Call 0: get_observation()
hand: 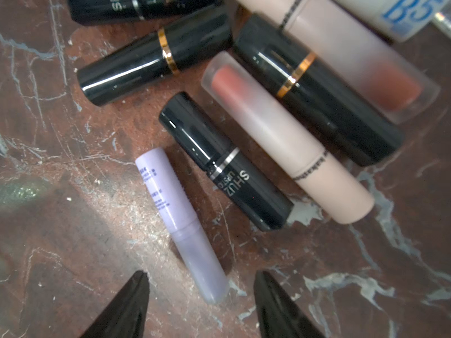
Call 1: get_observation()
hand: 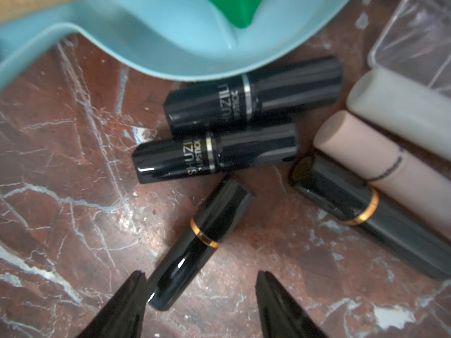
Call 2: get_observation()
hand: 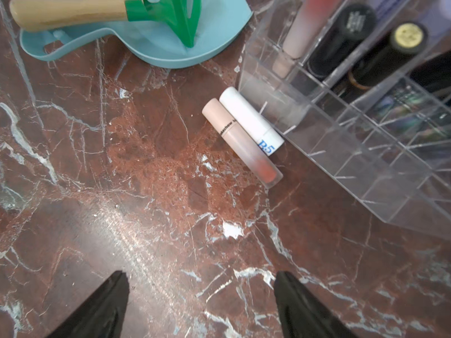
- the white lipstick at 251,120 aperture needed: 2 centimeters
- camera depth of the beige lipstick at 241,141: 17 centimeters
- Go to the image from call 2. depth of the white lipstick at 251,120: 17 centimeters
